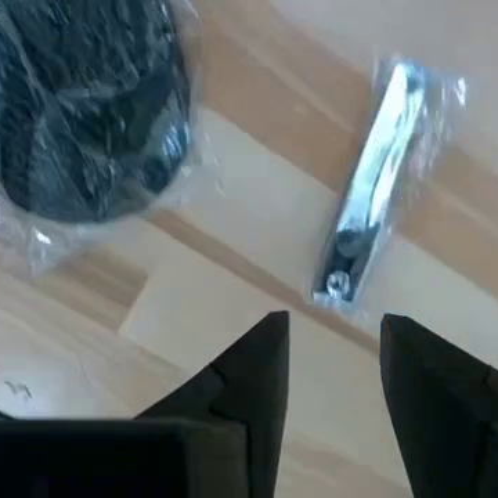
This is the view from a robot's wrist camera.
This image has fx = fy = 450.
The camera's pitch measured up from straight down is 17°.
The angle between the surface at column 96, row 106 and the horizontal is 6°.
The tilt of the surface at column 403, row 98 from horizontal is 18°.
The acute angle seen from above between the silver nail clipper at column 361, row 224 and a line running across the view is 75°.
